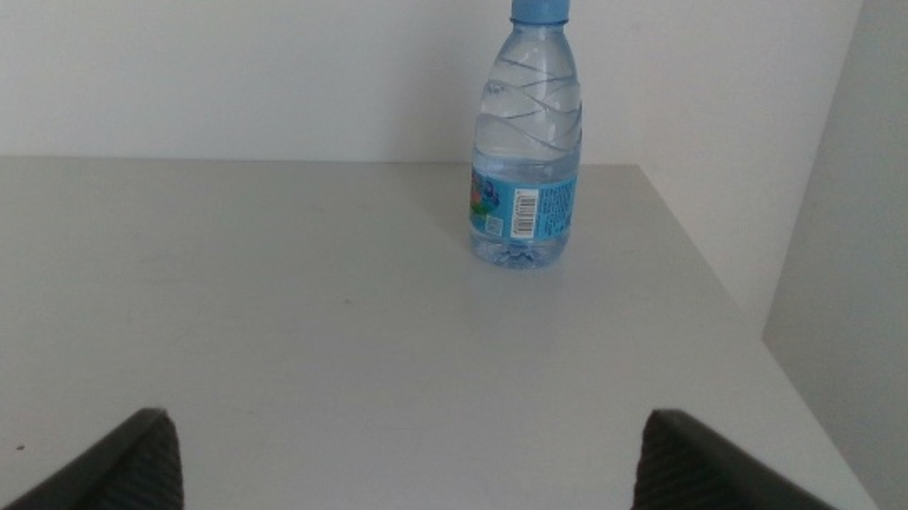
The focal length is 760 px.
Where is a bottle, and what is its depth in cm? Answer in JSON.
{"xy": [527, 139], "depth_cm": 44.3}
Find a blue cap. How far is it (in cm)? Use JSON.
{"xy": [542, 4], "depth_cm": 41.6}
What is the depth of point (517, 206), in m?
0.459
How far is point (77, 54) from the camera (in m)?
0.606
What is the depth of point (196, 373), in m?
0.392
